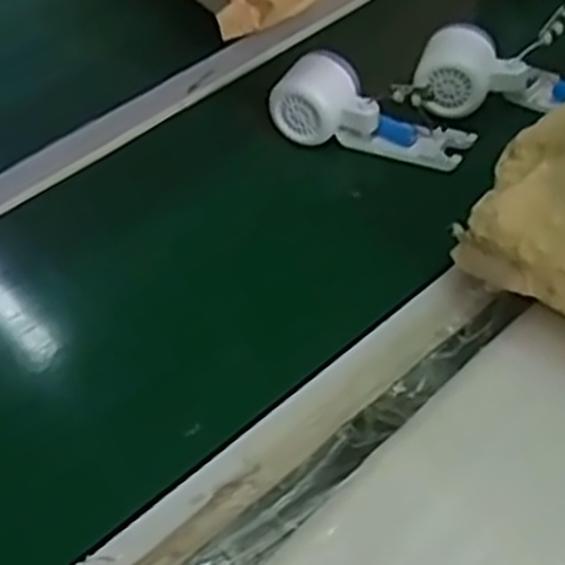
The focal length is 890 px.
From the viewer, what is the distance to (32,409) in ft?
2.729

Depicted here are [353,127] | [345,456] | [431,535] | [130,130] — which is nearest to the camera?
[431,535]

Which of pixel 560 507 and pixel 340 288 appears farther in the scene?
pixel 340 288

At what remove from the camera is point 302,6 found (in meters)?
0.814

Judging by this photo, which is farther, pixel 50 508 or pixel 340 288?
pixel 50 508

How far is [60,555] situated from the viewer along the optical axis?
0.815m

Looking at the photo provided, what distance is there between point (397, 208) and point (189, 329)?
0.754 ft

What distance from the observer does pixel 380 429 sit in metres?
0.500

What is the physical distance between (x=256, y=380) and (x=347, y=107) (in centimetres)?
25.4

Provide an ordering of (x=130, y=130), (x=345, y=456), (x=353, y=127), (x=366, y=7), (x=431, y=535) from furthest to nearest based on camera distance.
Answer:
(x=366, y=7) > (x=130, y=130) > (x=353, y=127) > (x=345, y=456) > (x=431, y=535)

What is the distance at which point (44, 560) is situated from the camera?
81.2cm

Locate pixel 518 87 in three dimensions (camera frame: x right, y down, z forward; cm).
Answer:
(18.3, -15.1, 69.6)

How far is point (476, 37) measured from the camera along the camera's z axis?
696mm

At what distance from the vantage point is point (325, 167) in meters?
0.713

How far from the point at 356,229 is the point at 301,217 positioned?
56 mm

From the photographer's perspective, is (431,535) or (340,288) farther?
(340,288)

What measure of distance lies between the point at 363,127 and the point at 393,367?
0.236 meters

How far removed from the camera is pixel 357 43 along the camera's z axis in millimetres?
930

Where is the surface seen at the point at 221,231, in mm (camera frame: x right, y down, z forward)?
(-55, -46, 795)

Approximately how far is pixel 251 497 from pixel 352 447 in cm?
6.3

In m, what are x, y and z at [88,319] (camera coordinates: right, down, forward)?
(-0.184, 0.035, 0.844)

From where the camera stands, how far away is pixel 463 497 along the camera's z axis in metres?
0.451

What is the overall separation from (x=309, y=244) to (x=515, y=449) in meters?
0.329
